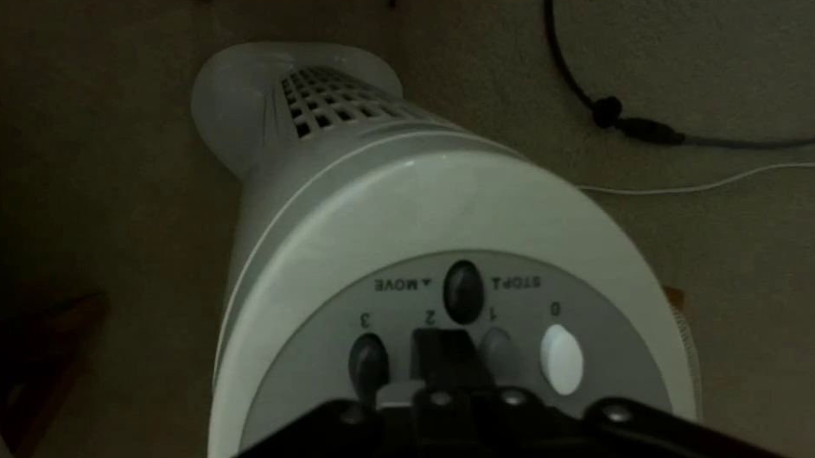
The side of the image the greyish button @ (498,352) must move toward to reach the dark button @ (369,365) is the left.
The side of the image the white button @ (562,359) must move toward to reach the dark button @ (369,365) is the left.
